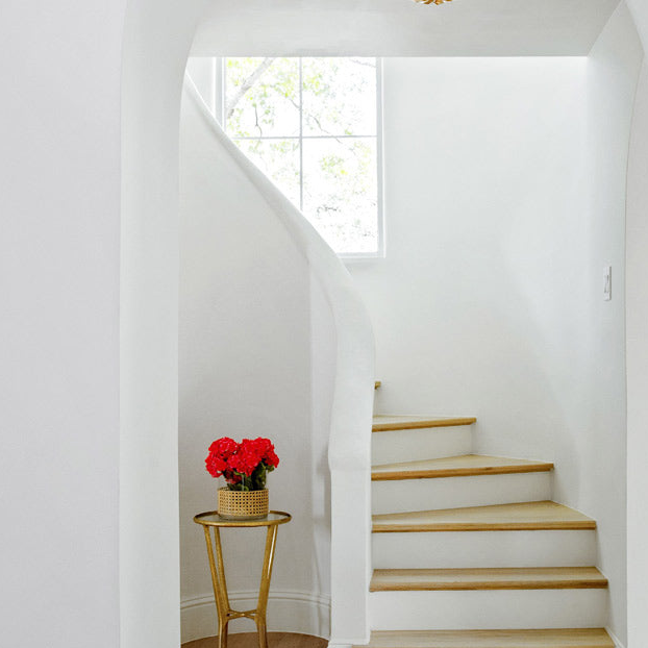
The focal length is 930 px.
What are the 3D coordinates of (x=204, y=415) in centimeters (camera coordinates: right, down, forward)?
(-55, 42, 435)

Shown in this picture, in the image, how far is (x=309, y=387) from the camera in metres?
4.30

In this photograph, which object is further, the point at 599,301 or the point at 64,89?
the point at 599,301

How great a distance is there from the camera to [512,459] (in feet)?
16.0

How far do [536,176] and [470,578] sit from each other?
7.66 ft

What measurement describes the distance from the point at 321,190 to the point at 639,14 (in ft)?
11.7

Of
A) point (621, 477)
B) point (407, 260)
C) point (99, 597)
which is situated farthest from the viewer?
point (407, 260)

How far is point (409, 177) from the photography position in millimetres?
5282

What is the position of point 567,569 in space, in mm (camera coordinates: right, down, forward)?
(1023, 1034, 3816)

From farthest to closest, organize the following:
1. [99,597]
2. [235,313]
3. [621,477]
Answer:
[235,313] > [621,477] > [99,597]

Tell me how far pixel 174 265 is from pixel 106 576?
74cm

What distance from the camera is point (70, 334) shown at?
1685mm

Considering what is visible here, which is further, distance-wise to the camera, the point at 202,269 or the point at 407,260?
the point at 407,260

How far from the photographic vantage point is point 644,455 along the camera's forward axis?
11.0 ft

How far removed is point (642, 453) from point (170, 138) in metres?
2.15

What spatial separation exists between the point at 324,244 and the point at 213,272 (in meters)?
0.56

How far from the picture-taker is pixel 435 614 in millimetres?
3634

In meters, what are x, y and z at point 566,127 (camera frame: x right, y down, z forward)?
(1.26, -1.02, 4.79)

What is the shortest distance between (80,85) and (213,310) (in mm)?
2721

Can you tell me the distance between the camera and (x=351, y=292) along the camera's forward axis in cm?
406

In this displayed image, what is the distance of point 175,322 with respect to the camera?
2.13 meters

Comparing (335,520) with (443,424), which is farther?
(443,424)

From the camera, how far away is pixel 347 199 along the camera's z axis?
543cm
